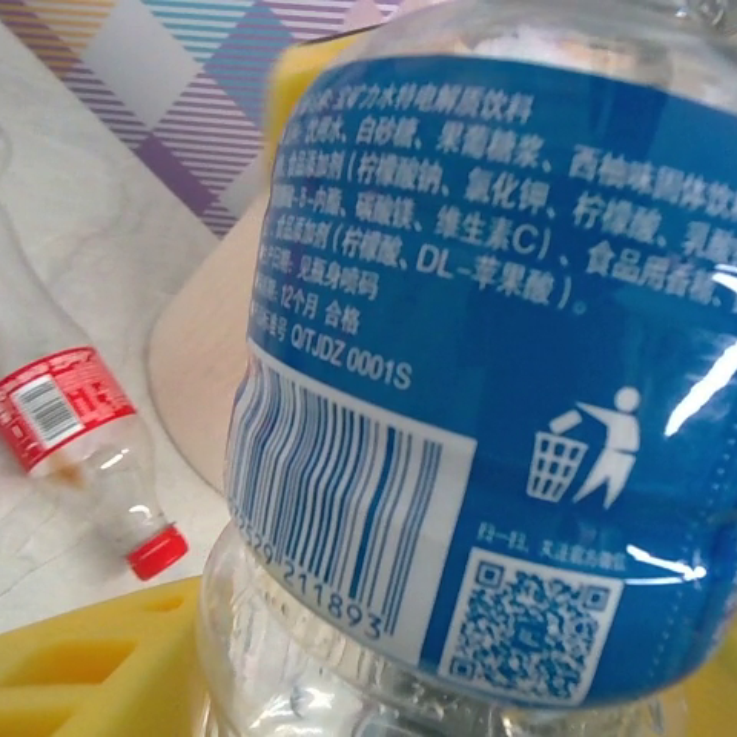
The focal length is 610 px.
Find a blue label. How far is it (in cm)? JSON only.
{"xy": [555, 303], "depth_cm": 5.5}
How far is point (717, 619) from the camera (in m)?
0.062
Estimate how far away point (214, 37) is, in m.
0.549
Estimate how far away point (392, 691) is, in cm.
6.3
